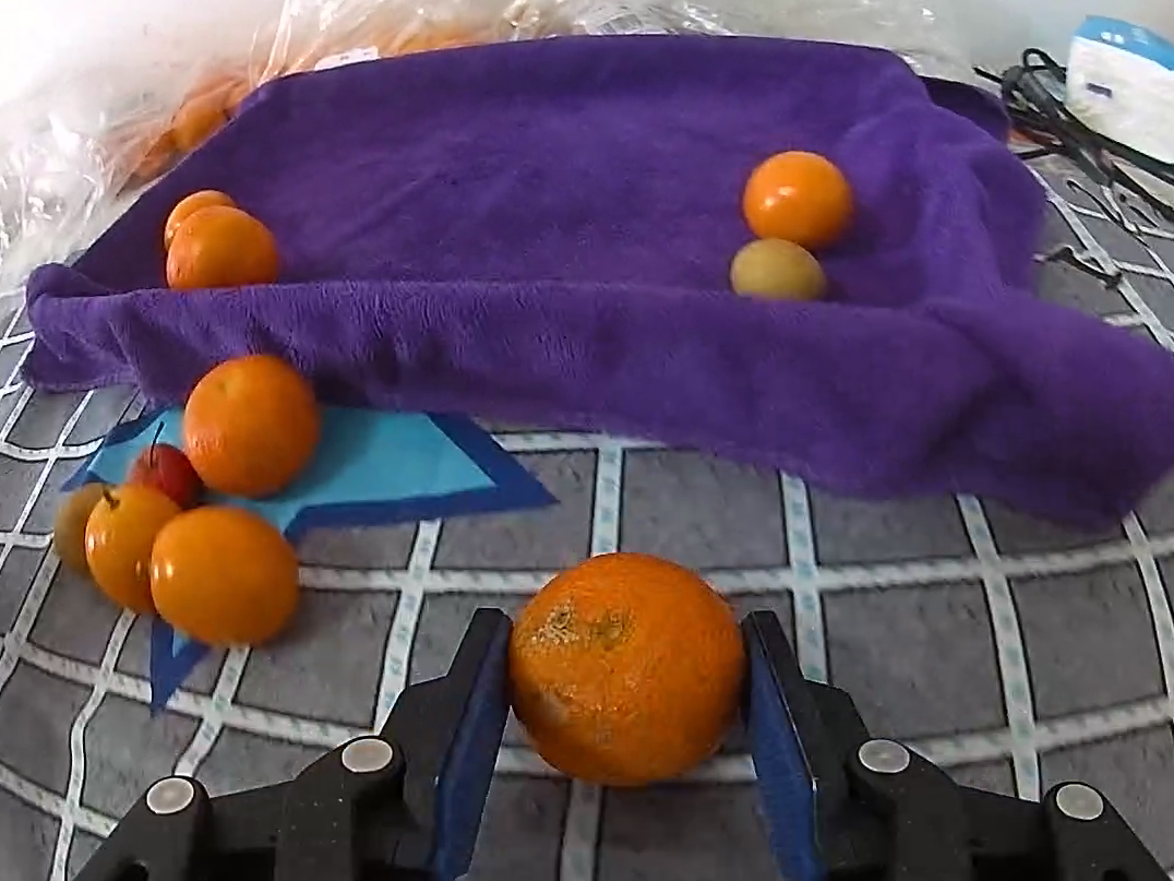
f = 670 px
(1) Which way, left or right, should the round orange fruit located at (220,563) be dragged across the image to reach the large orange located at (626,657)?
[A] left
[B] right
Solution: [B]
(2) If the gripper fingers can only open to 9 cm, is the large orange located at (626,657) too wide to fit between them?
[A] Yes
[B] No
Solution: [B]
(3) Moving the purple towel located at (505,228) horizontally to reach the small yellow-green fruit located at (773,268): right or left?
[A] left
[B] right
Solution: [B]
